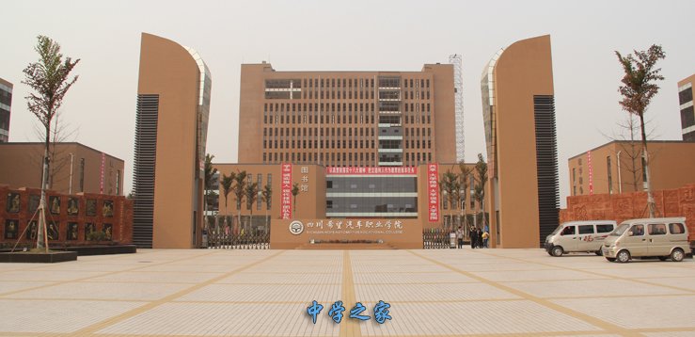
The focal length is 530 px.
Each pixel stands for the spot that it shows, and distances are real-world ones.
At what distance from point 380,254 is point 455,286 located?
1367cm

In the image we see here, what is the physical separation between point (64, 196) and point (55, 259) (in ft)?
21.8

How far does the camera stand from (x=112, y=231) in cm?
2753

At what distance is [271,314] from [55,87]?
1654 centimetres

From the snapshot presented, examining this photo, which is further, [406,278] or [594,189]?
[594,189]

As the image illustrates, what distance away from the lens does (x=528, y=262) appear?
1936 centimetres

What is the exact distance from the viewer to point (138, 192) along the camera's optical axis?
1172 inches

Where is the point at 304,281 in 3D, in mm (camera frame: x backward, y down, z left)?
(-13164, 2815, 1075)

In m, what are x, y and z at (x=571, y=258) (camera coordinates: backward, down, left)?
(-21.62, 3.66, -9.13)

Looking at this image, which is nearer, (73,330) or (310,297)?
(73,330)

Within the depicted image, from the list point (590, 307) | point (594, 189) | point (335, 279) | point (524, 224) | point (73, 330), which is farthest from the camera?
point (594, 189)

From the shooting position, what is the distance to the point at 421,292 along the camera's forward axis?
11078 millimetres

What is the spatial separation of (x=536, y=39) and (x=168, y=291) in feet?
86.0

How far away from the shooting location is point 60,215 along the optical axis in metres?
24.5

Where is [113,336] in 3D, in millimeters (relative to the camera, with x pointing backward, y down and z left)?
(-6793, 2152, 3001)

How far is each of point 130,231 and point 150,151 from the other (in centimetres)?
470

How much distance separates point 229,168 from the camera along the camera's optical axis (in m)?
71.1

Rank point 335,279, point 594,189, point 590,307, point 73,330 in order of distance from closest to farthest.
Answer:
point 73,330
point 590,307
point 335,279
point 594,189

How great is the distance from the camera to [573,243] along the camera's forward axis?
23016 millimetres

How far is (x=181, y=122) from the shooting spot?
3031 centimetres

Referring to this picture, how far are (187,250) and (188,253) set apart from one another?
2802mm

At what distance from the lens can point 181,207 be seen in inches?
1163

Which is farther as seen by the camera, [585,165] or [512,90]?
[585,165]
